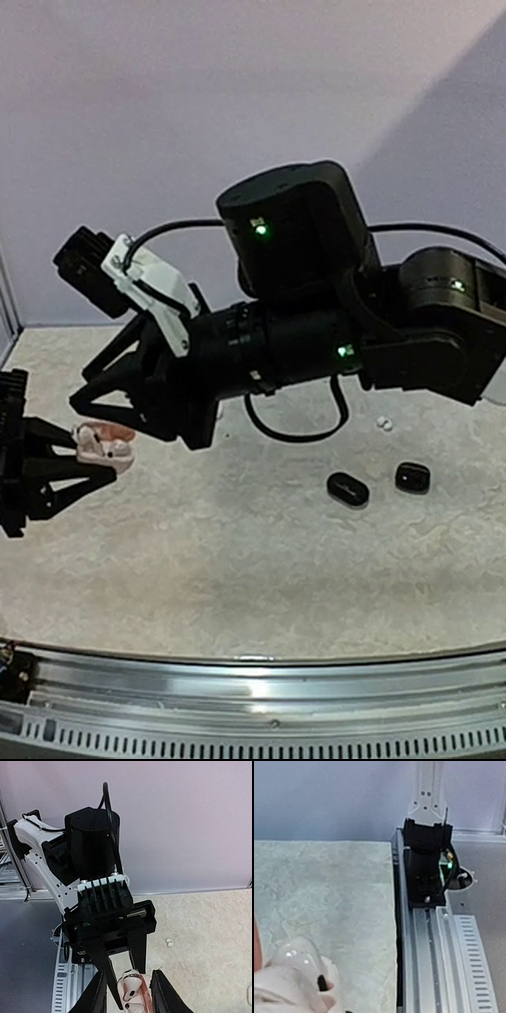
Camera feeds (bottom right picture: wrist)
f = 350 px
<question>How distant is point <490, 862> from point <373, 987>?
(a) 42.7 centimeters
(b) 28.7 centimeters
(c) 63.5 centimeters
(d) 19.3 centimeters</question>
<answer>(a) 42.7 centimeters</answer>
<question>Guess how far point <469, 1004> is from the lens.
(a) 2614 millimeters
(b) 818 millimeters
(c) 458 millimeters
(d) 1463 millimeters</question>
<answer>(c) 458 millimeters</answer>
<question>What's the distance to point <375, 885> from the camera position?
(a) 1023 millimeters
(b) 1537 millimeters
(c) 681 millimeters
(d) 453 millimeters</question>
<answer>(c) 681 millimeters</answer>
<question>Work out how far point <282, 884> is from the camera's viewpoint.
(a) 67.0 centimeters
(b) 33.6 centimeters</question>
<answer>(a) 67.0 centimeters</answer>
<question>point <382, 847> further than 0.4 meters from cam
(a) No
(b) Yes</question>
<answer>(b) Yes</answer>
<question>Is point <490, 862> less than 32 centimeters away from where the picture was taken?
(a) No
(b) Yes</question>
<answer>(a) No</answer>
